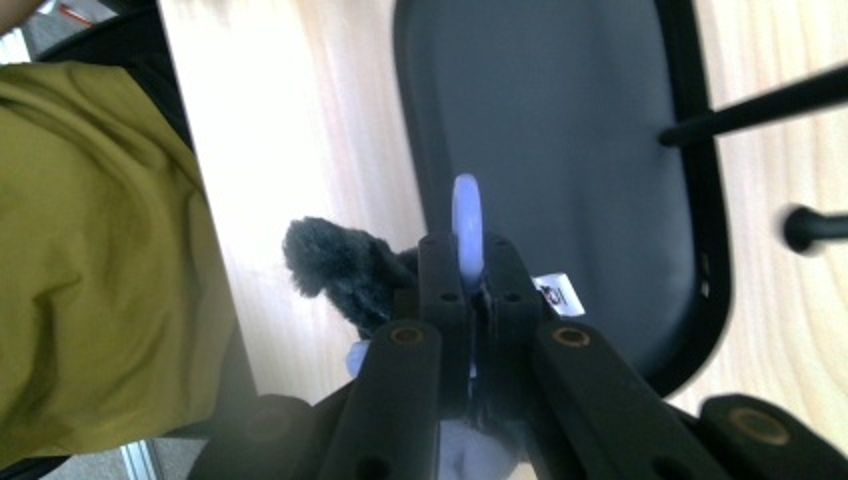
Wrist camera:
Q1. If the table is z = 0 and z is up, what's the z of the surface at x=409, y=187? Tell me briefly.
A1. Its height is 0mm.

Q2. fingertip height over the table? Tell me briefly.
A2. I'd estimate 165mm.

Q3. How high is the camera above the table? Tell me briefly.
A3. It's 275mm up.

